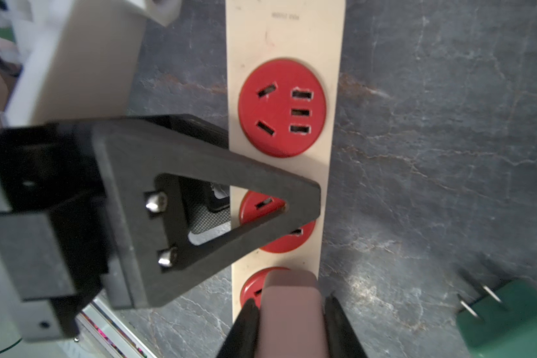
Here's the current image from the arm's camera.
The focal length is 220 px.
To grasp the green adapter @ (x=520, y=337), the jaws have to slide right.
Straight-line range from the fingertips to the pink plug @ (x=292, y=332): 24 millimeters.
